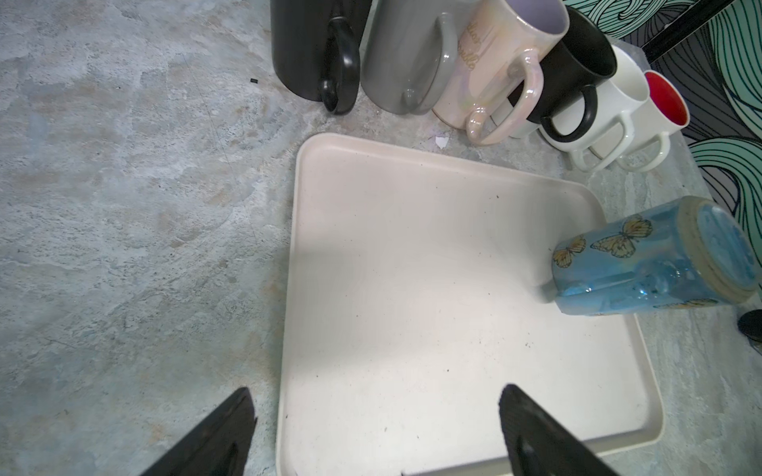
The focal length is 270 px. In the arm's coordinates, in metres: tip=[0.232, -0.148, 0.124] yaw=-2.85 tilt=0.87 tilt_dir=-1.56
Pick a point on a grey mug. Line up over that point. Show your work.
Grey mug: at (411, 53)
Spot straight below the gripper: (327, 370)
Offset right in the image ≈ 0.047 m
Offset up in the image ≈ 0.241 m
Image right, in the arm's axes = (cos(yaw), sin(yaw)) = (cos(-2.85), sin(-2.85)) = (-0.958, -0.287)
Image up, in the arm's axes = (-sin(yaw), cos(yaw)) = (0.287, -0.958)
Move = offset right · image right + offset up · image up = 0.047 · (-0.958, -0.287) + 0.241 · (0.287, -0.958) = (0.024, -0.244) m
New position = tip + move = (0.232, -0.148) + (0.024, -0.244) = (0.256, -0.392) m
Distance to move = √(0.024² + (-0.244)²) = 0.245 m
Lined up before the move (within 0.02 m)? 0.245 ≥ 0.02, so no
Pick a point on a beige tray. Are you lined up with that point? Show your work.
Beige tray: at (422, 319)
Spot straight below the gripper: (327, 370)
Offset right in the image ≈ 0.080 m
Offset up in the image ≈ 0.037 m
Image right, in the arm's axes = (cos(yaw), sin(yaw)) = (cos(-2.85), sin(-2.85)) = (-0.958, -0.287)
Image up, in the arm's axes = (-sin(yaw), cos(yaw)) = (0.287, -0.958)
Move = offset right · image right + offset up · image up = 0.080 · (-0.958, -0.287) + 0.037 · (0.287, -0.958) = (-0.066, -0.058) m
New position = tip + move = (0.232, -0.148) + (-0.066, -0.058) = (0.166, -0.206) m
Distance to move = √((-0.066)² + (-0.058)²) = 0.088 m
Lined up (within 0.02 m)? 0.088 ≥ 0.02, so no
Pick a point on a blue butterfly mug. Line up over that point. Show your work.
Blue butterfly mug: at (673, 256)
Spot straight below the gripper: (327, 370)
Offset right in the image ≈ 0.247 m
Offset up in the image ≈ 0.076 m
Image right, in the arm's axes = (cos(yaw), sin(yaw)) = (cos(-2.85), sin(-2.85)) = (-0.958, -0.287)
Image up, in the arm's axes = (-sin(yaw), cos(yaw)) = (0.287, -0.958)
Move = offset right · image right + offset up · image up = 0.247 · (-0.958, -0.287) + 0.076 · (0.287, -0.958) = (-0.215, -0.144) m
New position = tip + move = (0.232, -0.148) + (-0.215, -0.144) = (0.017, -0.292) m
Distance to move = √((-0.215)² + (-0.144)²) = 0.259 m
Lined up before the move (within 0.02 m)? 0.259 ≥ 0.02, so no
